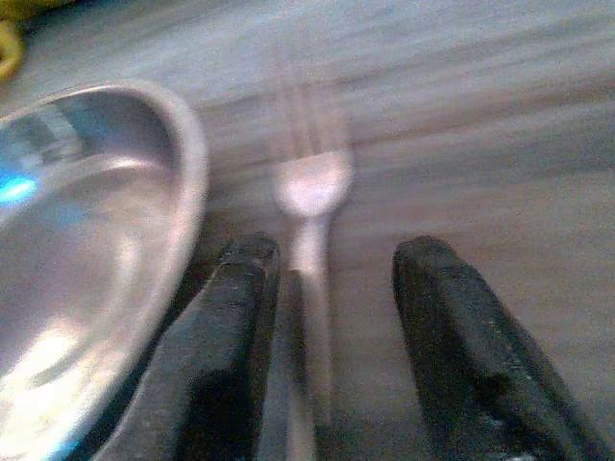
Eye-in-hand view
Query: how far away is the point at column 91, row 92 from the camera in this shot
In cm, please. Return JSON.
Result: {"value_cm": 14.1}
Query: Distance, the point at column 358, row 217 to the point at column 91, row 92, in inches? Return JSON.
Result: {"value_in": 4.3}
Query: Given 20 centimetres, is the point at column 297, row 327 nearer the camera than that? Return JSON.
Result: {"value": true}
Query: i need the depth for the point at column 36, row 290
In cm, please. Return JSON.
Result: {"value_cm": 14.2}
